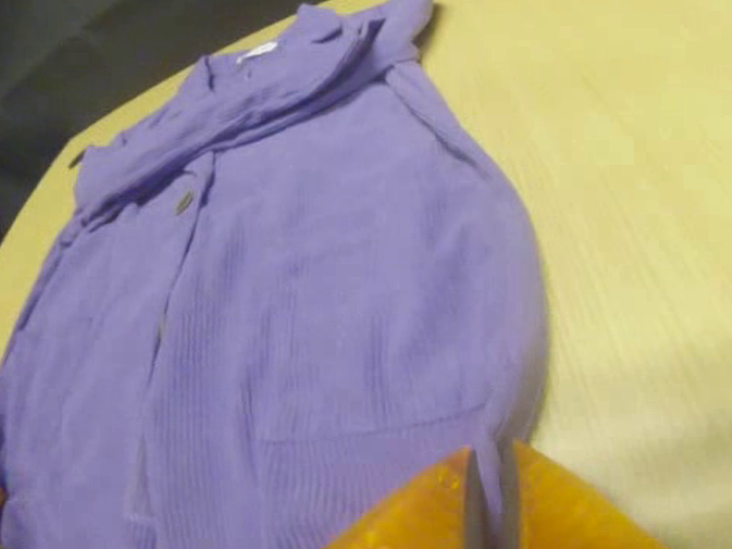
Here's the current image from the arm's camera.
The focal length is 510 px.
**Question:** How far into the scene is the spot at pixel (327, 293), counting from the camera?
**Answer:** The spot at pixel (327, 293) appears at a camera distance of 218 mm.

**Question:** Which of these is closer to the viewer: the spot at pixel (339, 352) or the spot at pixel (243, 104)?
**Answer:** Of the spot at pixel (339, 352) and the spot at pixel (243, 104), the camera is closer to the spot at pixel (339, 352).

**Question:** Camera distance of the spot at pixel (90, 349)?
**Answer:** Measured from the camera, the spot at pixel (90, 349) is 290 mm away.

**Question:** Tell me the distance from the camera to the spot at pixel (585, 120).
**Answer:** In camera coordinates, the spot at pixel (585, 120) has a depth of 225 mm.

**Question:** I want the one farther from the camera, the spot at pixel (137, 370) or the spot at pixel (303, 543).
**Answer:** Of the spot at pixel (137, 370) and the spot at pixel (303, 543), the one with the larger depth is the spot at pixel (137, 370).

